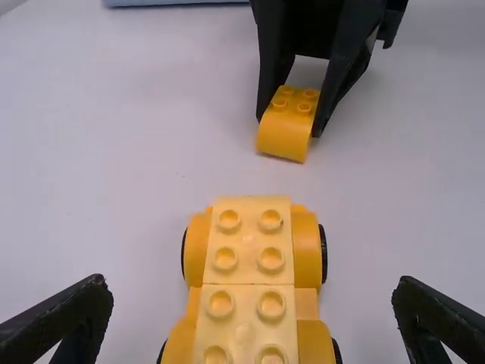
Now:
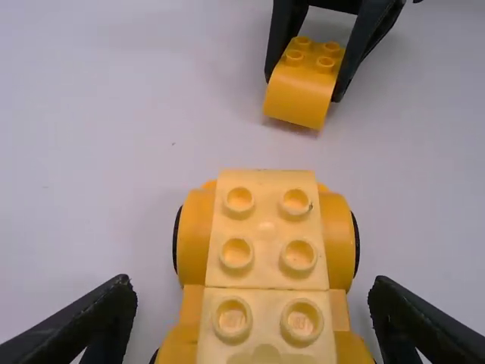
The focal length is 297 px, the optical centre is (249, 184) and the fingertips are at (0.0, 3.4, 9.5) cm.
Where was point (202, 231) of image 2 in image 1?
[203, 245]
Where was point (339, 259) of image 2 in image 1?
[307, 262]
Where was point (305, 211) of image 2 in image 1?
[277, 226]
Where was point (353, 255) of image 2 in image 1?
[319, 259]
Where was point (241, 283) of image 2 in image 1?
[229, 280]
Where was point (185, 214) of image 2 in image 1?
[190, 233]
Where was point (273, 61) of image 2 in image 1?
[262, 107]
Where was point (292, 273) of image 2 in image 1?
[265, 272]
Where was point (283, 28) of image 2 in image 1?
[269, 79]
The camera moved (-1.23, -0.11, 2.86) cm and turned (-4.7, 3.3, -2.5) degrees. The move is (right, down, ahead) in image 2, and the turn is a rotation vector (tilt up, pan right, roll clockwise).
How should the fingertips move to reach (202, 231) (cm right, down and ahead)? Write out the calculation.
Same point in image 1: (203, 245)
Lens distortion: small
Corrected for the turn = (203, 245) rotated by (4.7, -3.3, 2.5) degrees = (184, 218)
Disparity in x = 184 − 202 = -18 px
Pixels from centre = 184 − 249 = -65 px
Depth = (focal length × move right − pixels from centre × move ahead) / disparity = (297 × (-1.23) − (-65) × 2.86) / (-18) = (-365.31 − (-185.9)) / (-18) = -179.41 / (-18) = 10.0 cm
Right of the camera = (x − centre x) × depth / focal length = (202 − 249) × 10.0 / 297 = -1.6 cm
Down from the camera = (y − centre y) × depth / focal length = (231 − 184) × 10.0 / 297 = 1.6 cm
Offset = (right, down, depth) − fingertips = (-1.6, 1.6, 10.0) − (0.0, 3.4, 9.5) = (-1.6, -1.8, 0.5) cm
Is that point where the fingertips would close? maybe
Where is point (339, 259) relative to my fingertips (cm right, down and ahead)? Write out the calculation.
Same point in image 1: (307, 262)
Lens distortion: small
Corrected for the turn = (307, 262) rotated by (4.7, -3.3, 2.5) degrees = (286, 238)
Disparity in x = 286 − 339 = -53 px
Pixels from centre = 286 − 249 = 37 px
Depth = (focal length × move right − pixels from centre × move ahead) / disparity = (297 × (-1.23) − 37 × 2.86) / (-53) = (-365.31 − 105.82) / (-53) = -471.13 / (-53) = 8.9 cm
Right of the camera = (x − centre x) × depth / focal length = (339 − 249) × 8.9 / 297 = 2.7 cm
Down from the camera = (y − centre y) × depth / focal length = (259 − 184) × 8.9 / 297 = 2.2 cm
Offset = (right, down, depth) − fingertips = (2.7, 2.2, 8.9) − (0.0, 3.4, 9.5) = (2.7, -1.2, -0.6) cm
Is that point where the fingertips would close? maybe
